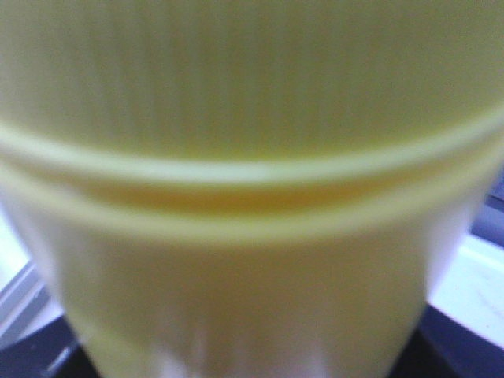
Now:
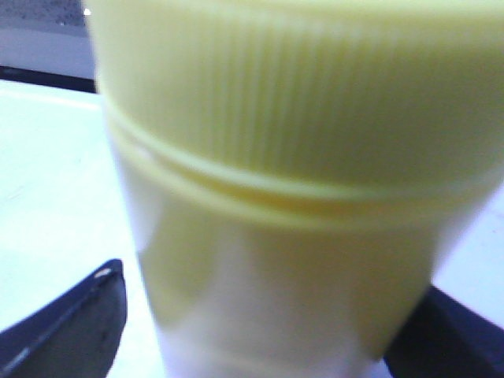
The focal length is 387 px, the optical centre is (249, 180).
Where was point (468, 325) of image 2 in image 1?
on the gripper
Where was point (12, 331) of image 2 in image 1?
on the gripper
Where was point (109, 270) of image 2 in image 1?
on the gripper
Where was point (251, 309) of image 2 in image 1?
out of view
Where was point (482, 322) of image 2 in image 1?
on the gripper
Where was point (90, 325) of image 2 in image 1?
on the gripper
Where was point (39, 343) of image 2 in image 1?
on the gripper
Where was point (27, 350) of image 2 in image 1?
on the gripper
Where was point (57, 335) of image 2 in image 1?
on the gripper
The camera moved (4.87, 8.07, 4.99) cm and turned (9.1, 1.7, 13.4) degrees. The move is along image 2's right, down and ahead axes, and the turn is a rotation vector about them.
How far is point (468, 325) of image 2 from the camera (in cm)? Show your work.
In image 1: it moves with the camera, so can't triangulate
Depth ≈ 7.7 cm
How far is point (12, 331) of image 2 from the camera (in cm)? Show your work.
In image 1: it moves with the camera, so can't triangulate
Depth ≈ 7.5 cm
